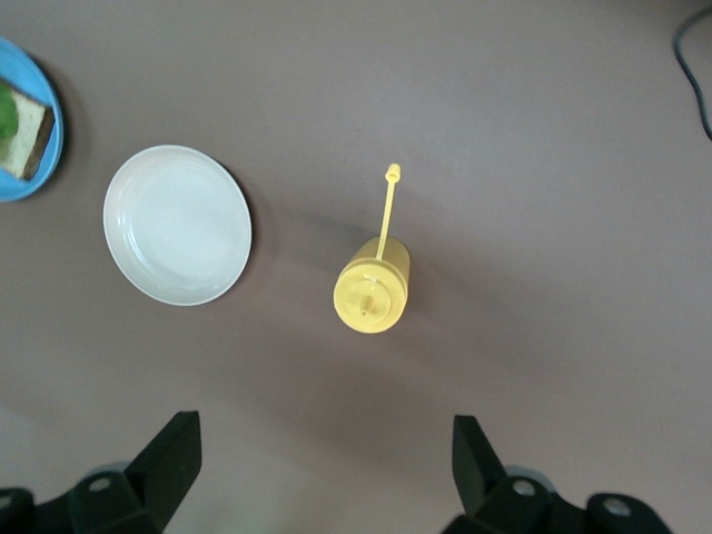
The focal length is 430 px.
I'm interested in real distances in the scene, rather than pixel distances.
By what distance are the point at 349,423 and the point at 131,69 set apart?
525 mm

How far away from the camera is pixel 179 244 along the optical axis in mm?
555

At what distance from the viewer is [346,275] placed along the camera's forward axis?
0.362 metres

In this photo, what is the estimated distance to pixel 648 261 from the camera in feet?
1.563

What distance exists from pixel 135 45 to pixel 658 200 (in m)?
0.629

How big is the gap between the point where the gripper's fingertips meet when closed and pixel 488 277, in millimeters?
384

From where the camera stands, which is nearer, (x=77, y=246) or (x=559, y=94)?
(x=559, y=94)

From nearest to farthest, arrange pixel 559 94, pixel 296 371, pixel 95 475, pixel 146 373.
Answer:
pixel 95 475 → pixel 559 94 → pixel 296 371 → pixel 146 373

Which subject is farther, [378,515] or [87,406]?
[87,406]

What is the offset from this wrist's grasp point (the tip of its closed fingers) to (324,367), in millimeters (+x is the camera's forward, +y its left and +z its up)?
(399, 34, -69)

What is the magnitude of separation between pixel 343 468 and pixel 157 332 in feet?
1.042

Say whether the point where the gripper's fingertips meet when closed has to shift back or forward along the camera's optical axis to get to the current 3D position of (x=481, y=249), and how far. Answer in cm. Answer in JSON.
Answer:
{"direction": "forward", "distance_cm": 33.8}

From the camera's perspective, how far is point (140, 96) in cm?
52.8

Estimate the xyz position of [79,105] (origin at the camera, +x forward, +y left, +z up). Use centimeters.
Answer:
(54.2, 35.5, 20.9)

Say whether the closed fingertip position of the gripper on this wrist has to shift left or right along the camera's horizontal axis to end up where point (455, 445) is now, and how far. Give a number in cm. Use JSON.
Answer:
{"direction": "right", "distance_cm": 4.3}

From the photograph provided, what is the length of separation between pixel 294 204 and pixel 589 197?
0.337 metres

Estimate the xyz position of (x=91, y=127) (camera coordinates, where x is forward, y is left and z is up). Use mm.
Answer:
(546, 342, 181)

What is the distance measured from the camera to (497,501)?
0.329ft

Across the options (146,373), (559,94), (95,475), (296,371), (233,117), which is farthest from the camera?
(146,373)

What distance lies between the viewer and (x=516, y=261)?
499 millimetres

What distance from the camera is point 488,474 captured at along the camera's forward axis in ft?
0.373

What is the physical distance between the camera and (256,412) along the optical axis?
592 mm

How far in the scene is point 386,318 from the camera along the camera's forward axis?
1.193ft

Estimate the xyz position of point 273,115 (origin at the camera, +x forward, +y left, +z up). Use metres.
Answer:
(0.508, 0.101, 0.182)

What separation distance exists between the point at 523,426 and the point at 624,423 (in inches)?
4.64

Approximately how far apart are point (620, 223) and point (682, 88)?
14.6 centimetres
